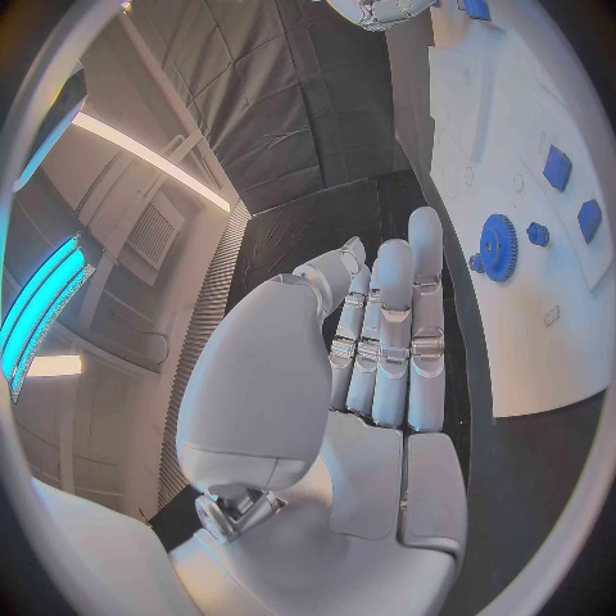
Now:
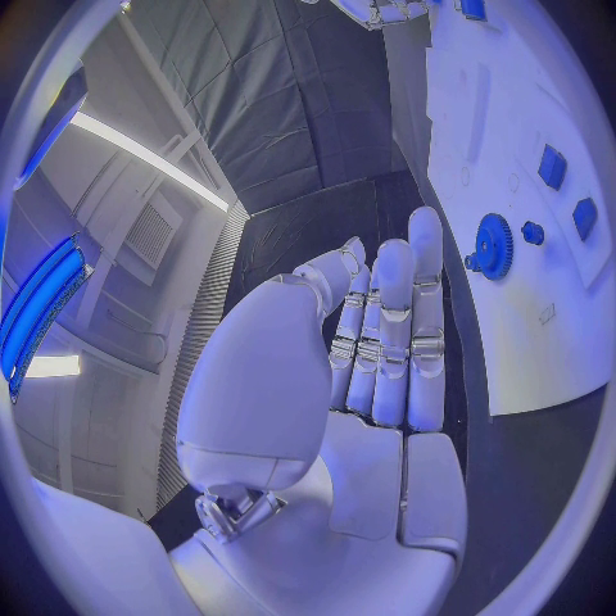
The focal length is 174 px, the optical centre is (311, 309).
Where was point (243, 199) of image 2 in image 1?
[245, 199]
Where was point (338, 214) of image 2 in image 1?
[340, 214]
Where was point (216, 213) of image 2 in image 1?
[218, 213]
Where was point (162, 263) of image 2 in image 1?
[164, 263]
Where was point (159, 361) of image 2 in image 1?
[161, 360]
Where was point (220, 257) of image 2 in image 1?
[222, 257]
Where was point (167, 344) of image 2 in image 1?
[169, 344]
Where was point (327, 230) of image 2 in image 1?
[330, 230]
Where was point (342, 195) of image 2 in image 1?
[344, 195]
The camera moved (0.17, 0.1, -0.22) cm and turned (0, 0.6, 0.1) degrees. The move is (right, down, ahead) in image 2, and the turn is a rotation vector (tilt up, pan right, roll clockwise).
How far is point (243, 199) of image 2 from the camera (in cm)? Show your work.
Match in image 1: (245, 199)
Lens distortion: too large to triangulate
Depth by eye ≈ 130.3 cm
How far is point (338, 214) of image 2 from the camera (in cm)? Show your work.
Match in image 1: (340, 214)
Lens distortion: too large to triangulate
Depth by eye ≈ 102.4 cm
